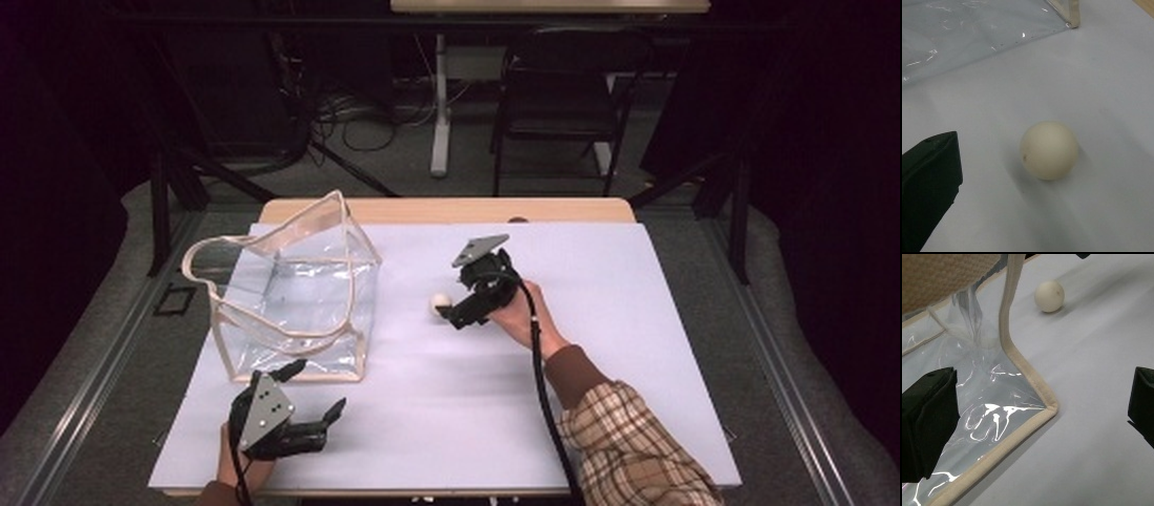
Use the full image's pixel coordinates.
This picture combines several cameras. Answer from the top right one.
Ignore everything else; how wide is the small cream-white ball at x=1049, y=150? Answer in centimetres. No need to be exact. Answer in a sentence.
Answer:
In reality, the small cream-white ball at x=1049, y=150 is 4 centimeters wide.
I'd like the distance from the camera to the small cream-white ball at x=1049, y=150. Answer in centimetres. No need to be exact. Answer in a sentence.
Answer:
Judging by eye, the small cream-white ball at x=1049, y=150 is 14 centimeters from the camera.
